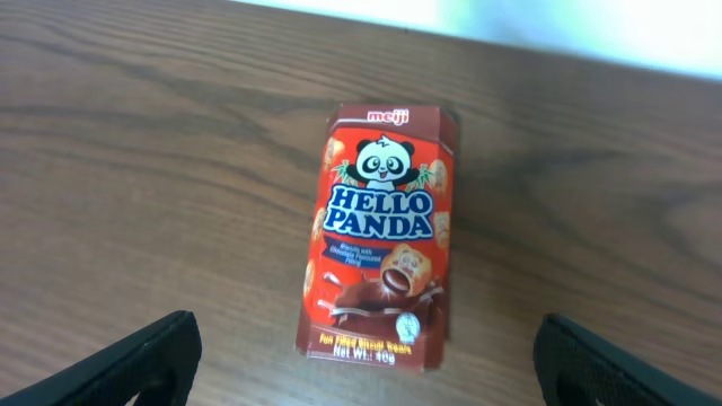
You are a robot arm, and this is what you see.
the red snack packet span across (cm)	7
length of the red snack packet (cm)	14
